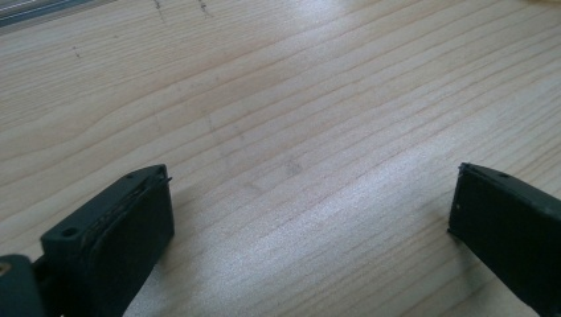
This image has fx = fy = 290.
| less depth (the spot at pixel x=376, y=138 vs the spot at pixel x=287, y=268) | spot at pixel x=287, y=268 |
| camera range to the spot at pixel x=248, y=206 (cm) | 10.0 |
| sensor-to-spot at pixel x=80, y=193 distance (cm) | 10.3 |
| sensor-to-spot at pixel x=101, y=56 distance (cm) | 13.2 |
